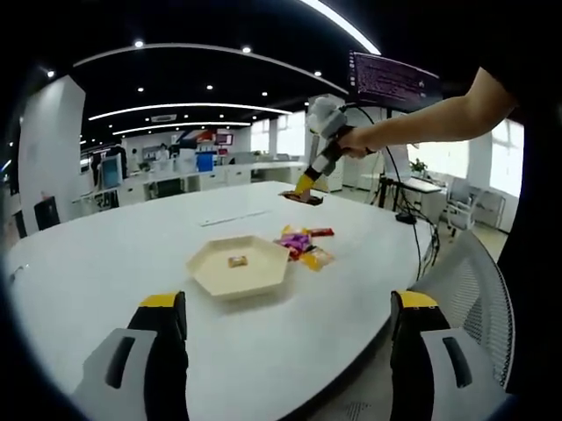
From the viewpoint, the thin white strip @ <234, 217> is farther than the surface at <421, 301> by approximately 0.587 metres.
The dark red bar @ <302, 198> appears at a camera distance of 0.383 metres.
The camera's distance to the cream hexagonal tray @ <213, 274> comes out to 0.337 metres.
